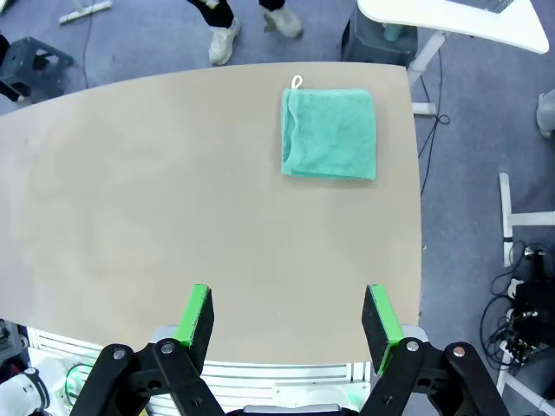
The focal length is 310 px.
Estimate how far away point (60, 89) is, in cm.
157.8
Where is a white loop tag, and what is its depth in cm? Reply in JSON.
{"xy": [297, 80], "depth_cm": 58.7}
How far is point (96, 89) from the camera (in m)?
0.62
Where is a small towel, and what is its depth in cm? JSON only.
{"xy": [328, 126], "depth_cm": 55.8}
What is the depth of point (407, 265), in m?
0.56
